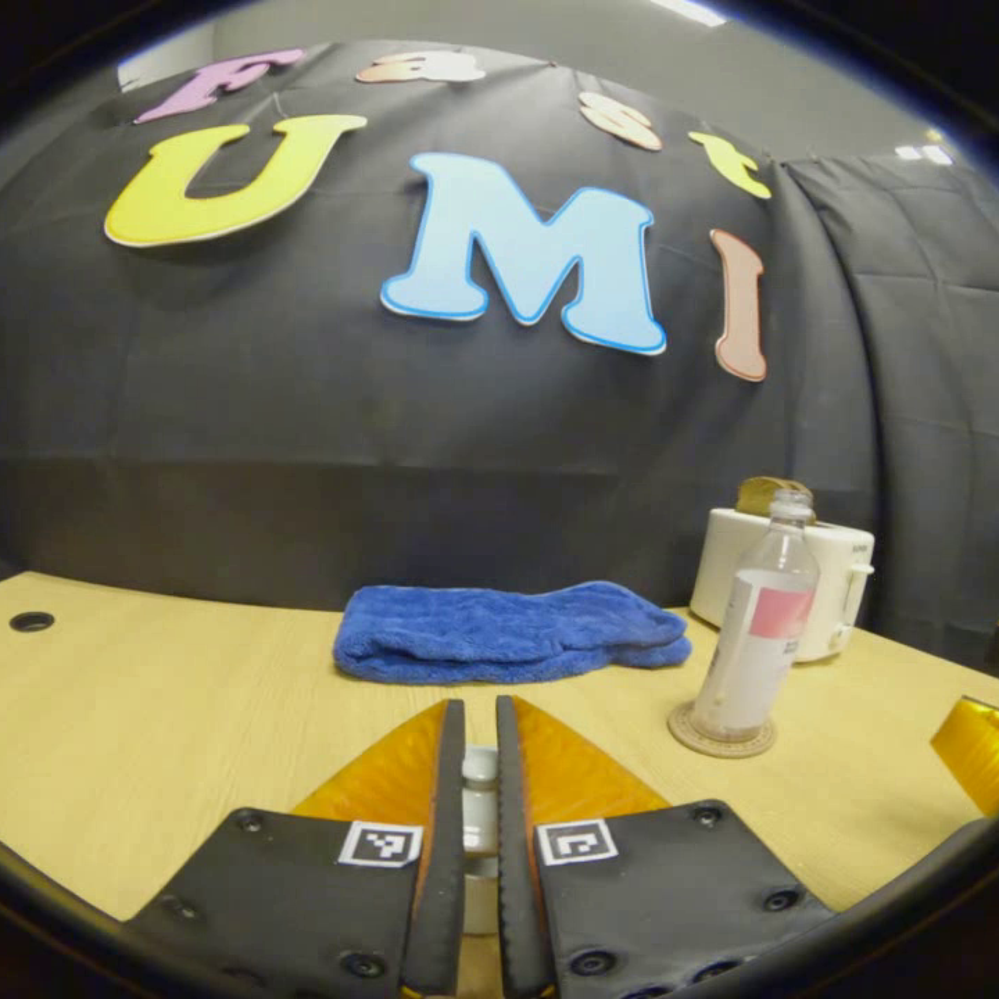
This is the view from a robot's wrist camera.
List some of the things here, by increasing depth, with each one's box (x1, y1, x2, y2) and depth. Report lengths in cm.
1. clear plastic bottle: [690, 490, 819, 742], 22.8 cm
2. blue towel: [333, 581, 692, 684], 35.3 cm
3. blue letter M: [380, 153, 666, 355], 44.4 cm
4. brown letter I: [710, 229, 767, 382], 56.7 cm

